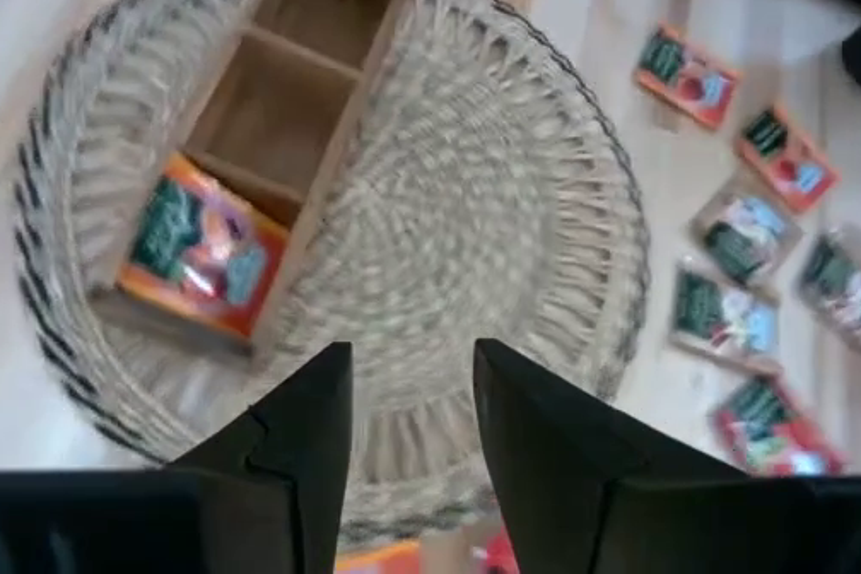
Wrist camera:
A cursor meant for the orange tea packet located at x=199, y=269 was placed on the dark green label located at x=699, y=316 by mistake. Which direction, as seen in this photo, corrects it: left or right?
left
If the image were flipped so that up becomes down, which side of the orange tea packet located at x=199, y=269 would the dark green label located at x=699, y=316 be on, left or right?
right
